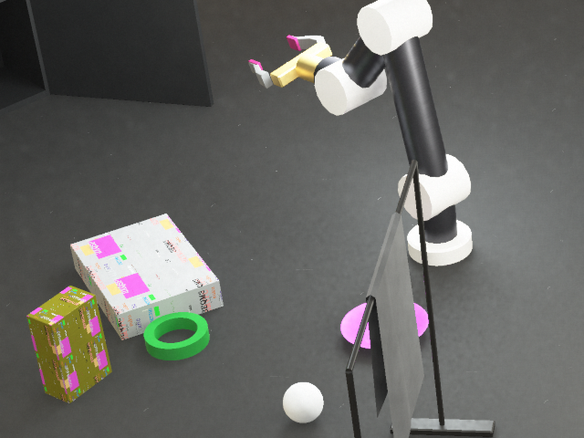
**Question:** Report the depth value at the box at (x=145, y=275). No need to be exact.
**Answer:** About 3.3 meters

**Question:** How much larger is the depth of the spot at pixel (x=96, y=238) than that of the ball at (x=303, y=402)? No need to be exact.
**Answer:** About 0.5 meters

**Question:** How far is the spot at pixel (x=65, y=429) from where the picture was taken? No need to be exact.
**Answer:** About 3.0 meters

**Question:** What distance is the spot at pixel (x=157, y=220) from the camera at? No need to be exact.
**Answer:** About 3.4 meters

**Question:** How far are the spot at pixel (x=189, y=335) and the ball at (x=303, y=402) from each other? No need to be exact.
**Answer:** About 0.4 meters

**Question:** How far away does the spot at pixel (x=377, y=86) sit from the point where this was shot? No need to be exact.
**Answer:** About 3.2 meters

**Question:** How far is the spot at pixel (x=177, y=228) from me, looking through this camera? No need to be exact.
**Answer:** About 3.4 meters

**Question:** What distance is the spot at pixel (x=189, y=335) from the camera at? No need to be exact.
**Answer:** About 3.2 meters

